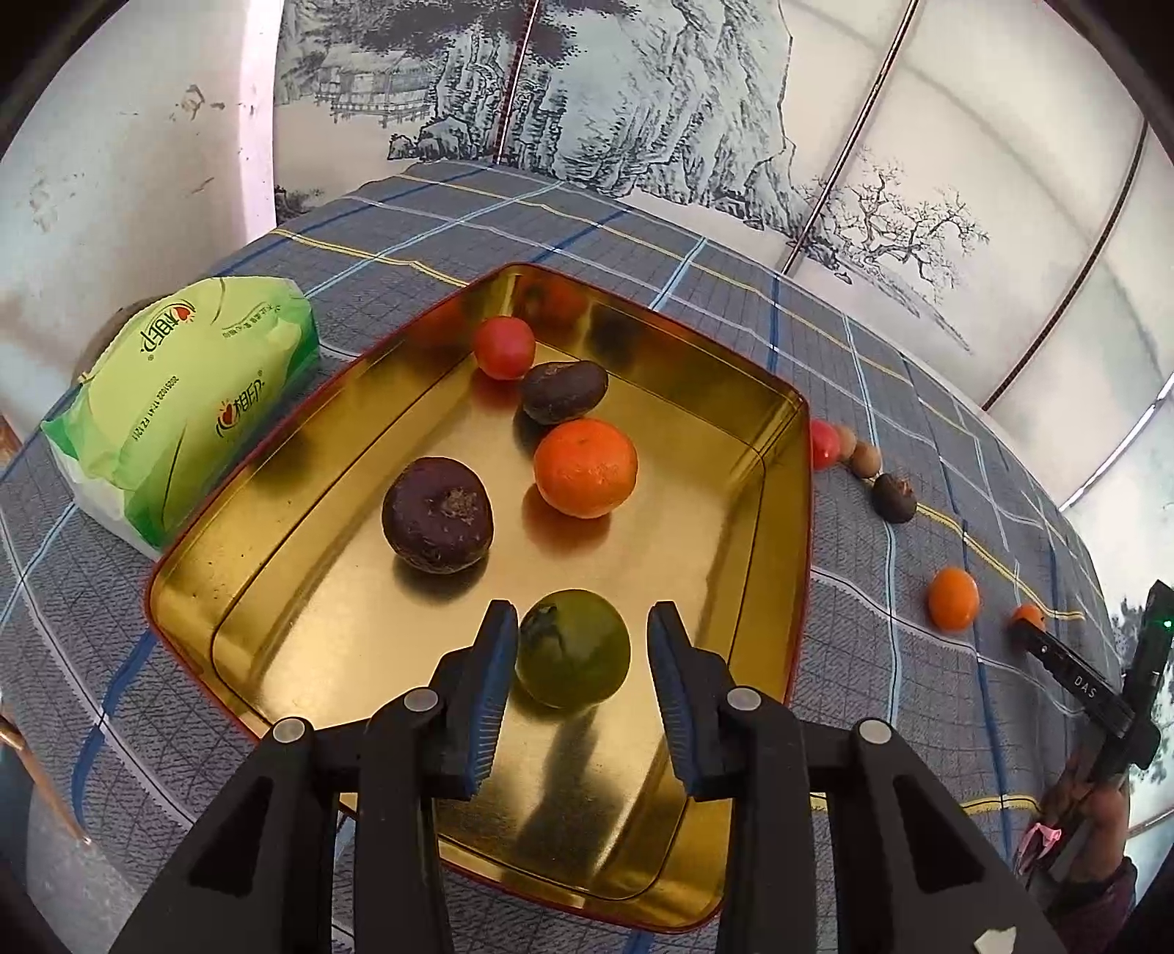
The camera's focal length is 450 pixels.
(1) Suppose we store range-from-camera for the green fruit located at column 572, row 641 and the red tomato located at column 503, row 343. Which gets the minimum of the two ranges, the green fruit located at column 572, row 641 or the red tomato located at column 503, row 343?
(A) the green fruit (B) the red tomato
Solution: A
(2) To bring the camera into contact with one of the green fruit located at column 572, row 641 or the red tomato located at column 503, row 343, which needs more travel?
(A) the green fruit (B) the red tomato
Solution: B
